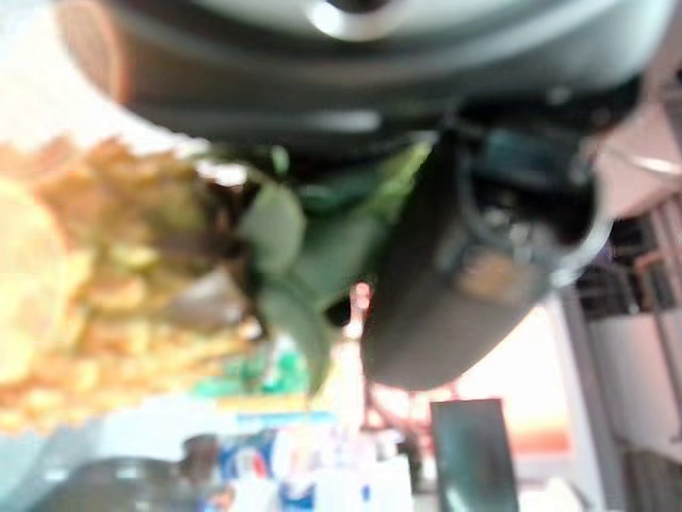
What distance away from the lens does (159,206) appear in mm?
101

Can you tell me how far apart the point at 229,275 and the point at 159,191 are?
38 millimetres

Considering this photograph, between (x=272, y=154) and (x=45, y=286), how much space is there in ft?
0.21

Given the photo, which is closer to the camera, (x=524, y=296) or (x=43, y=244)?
(x=524, y=296)

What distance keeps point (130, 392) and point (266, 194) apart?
0.224 feet

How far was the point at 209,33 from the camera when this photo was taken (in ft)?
0.14

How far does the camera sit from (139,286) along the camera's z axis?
0.277 feet

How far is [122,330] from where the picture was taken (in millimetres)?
84

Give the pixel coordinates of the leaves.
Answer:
(297, 240)

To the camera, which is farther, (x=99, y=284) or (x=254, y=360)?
(x=254, y=360)

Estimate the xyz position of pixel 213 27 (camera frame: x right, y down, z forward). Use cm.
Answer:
(-1.8, -3.0, 4.1)

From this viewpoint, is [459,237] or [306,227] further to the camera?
[306,227]

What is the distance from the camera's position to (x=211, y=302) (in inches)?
3.73

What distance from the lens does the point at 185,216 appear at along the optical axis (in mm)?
103

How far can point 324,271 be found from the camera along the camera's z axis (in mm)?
97

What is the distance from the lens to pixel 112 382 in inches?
3.38

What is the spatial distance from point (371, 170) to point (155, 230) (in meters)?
0.07

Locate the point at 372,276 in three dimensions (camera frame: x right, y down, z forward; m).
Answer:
(0.005, 0.002, 0.093)
